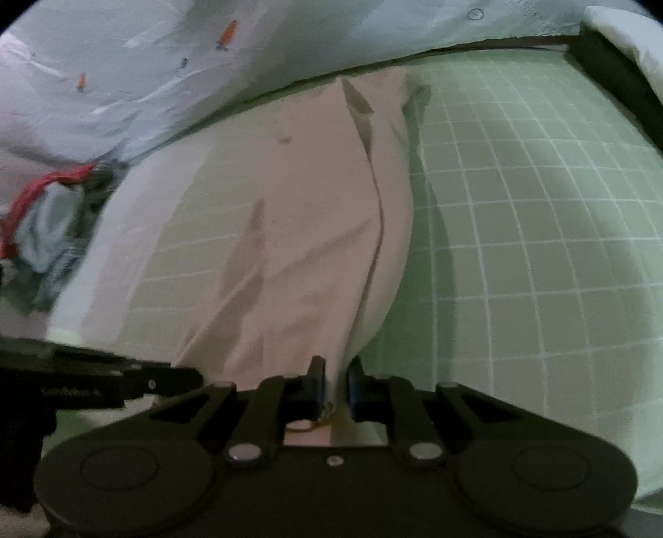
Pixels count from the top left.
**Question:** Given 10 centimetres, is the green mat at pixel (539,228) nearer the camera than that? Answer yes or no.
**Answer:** no

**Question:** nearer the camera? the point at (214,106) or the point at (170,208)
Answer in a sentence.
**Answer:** It's the point at (170,208).

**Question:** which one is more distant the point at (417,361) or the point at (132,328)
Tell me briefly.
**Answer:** The point at (132,328).

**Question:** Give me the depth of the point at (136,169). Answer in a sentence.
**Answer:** I'd estimate 67.3 centimetres.

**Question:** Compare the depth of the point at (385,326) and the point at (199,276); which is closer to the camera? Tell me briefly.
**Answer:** The point at (385,326), I think.

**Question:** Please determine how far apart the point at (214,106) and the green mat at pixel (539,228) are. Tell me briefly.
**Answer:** Best guess: 64.8 centimetres.

